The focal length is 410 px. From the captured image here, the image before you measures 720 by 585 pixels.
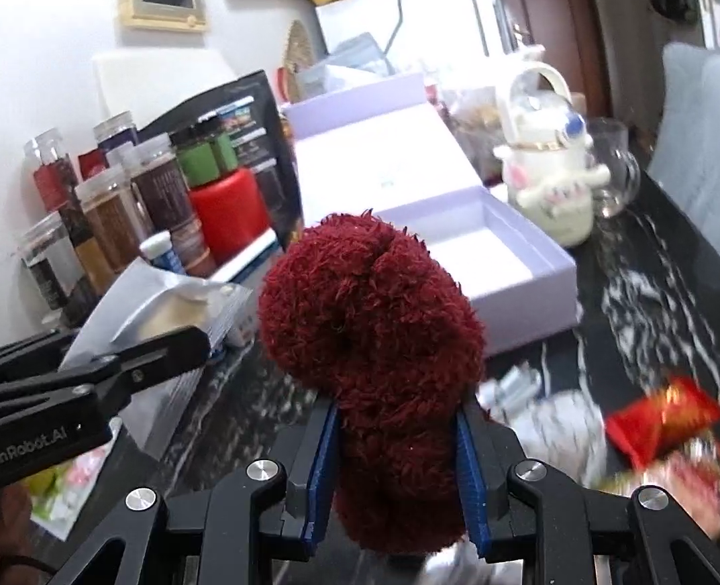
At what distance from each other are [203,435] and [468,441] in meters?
0.309

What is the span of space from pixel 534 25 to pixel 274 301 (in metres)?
4.118

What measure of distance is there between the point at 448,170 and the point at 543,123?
0.166 metres

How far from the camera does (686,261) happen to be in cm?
32.3

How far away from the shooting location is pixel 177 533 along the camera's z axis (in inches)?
2.61

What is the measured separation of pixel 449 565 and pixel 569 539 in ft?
0.377

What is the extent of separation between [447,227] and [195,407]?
1.159 ft

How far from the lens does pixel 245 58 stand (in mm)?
852

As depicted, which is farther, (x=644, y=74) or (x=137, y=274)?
(x=644, y=74)

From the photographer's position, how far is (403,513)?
0.107 m

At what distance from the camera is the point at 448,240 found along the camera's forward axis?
0.495 m

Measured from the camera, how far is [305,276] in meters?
0.108

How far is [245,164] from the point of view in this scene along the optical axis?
56.3cm

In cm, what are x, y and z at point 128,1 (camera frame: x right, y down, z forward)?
(-41.3, -48.8, 49.4)

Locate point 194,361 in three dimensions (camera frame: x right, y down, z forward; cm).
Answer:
(-7.2, 3.0, 16.8)

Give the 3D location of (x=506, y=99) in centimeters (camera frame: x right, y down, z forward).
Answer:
(13.7, -18.4, 34.5)

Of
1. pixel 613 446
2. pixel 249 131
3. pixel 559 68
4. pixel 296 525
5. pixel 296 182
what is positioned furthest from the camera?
pixel 559 68

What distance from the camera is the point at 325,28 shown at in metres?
1.051

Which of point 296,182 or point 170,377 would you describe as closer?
point 170,377

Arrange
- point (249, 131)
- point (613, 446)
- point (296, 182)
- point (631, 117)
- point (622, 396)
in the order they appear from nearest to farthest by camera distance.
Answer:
point (613, 446), point (622, 396), point (249, 131), point (296, 182), point (631, 117)

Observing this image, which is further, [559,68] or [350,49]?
[559,68]

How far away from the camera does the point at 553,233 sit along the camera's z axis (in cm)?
39.0

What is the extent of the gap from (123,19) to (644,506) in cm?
82.2
